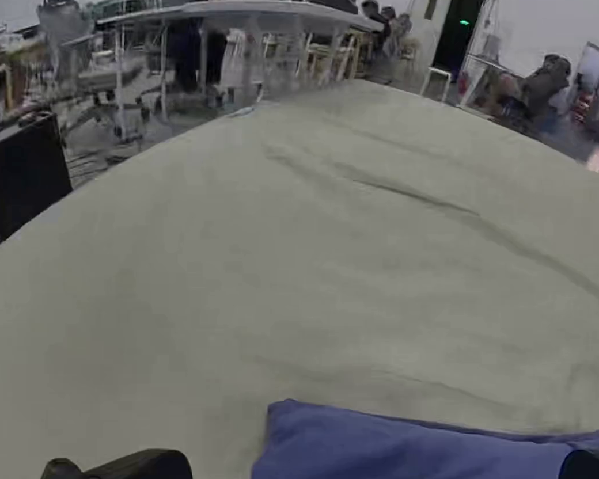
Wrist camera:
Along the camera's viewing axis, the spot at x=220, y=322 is 25.2 cm out.
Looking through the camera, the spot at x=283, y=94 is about 84.1 cm away.
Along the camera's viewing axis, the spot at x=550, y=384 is 20.7 cm out.
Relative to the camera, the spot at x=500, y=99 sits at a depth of 347.5 cm.
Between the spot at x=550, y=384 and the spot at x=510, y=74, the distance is 433.8 cm.
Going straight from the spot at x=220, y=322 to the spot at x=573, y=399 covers 31.7 cm.
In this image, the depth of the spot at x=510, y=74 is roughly 316.6 cm.
